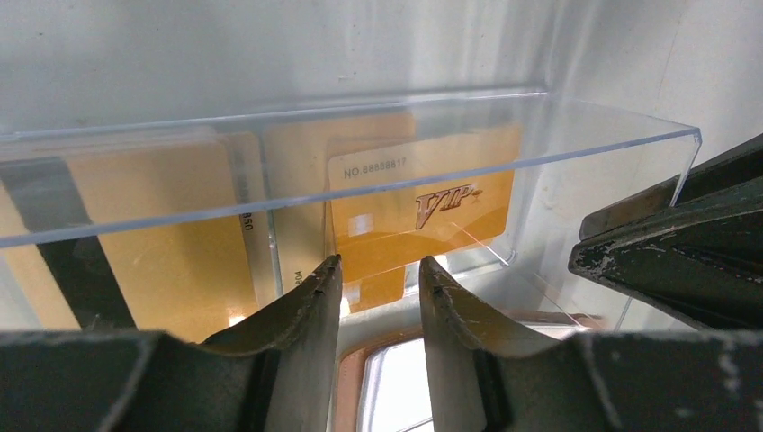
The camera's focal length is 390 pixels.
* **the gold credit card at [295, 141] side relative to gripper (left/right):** Left.
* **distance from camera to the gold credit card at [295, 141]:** 0.129 meters.
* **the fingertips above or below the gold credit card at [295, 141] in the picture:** Below.
